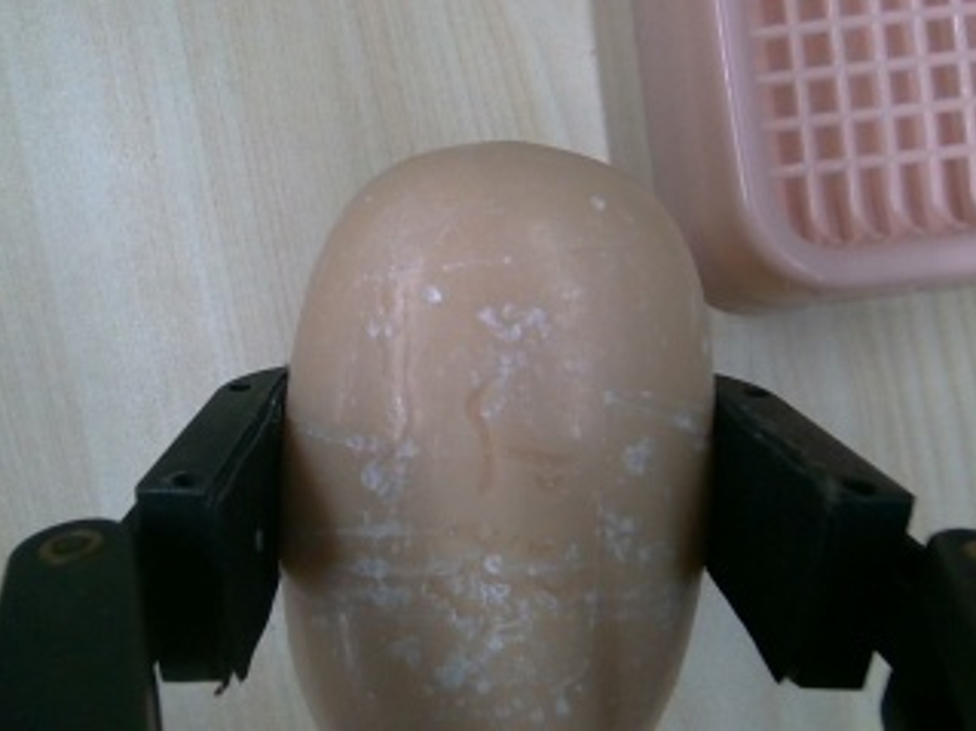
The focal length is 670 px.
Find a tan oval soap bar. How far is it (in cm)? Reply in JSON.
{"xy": [500, 389], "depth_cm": 6.7}
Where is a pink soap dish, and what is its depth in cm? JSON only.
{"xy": [861, 114], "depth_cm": 14.0}
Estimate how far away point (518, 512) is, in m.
0.067
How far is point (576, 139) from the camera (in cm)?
15.4
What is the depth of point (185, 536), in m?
0.063
